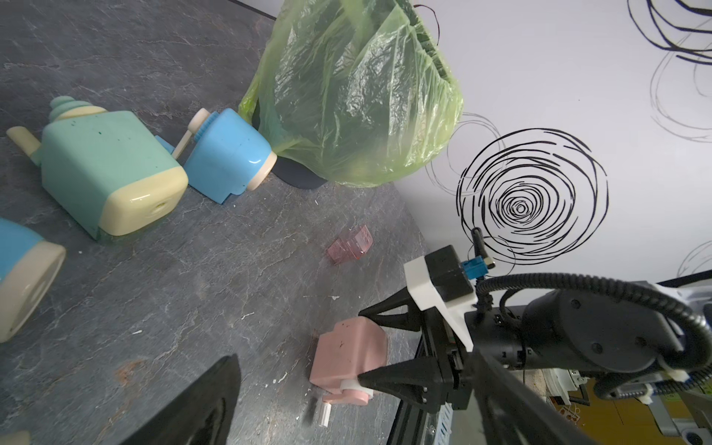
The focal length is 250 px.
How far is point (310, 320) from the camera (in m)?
0.323
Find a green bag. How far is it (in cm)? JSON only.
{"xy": [354, 88], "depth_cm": 22.0}
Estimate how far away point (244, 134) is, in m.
0.247
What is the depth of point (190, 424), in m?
0.068
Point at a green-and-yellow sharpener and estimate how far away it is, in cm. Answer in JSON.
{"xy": [112, 175], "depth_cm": 16.0}
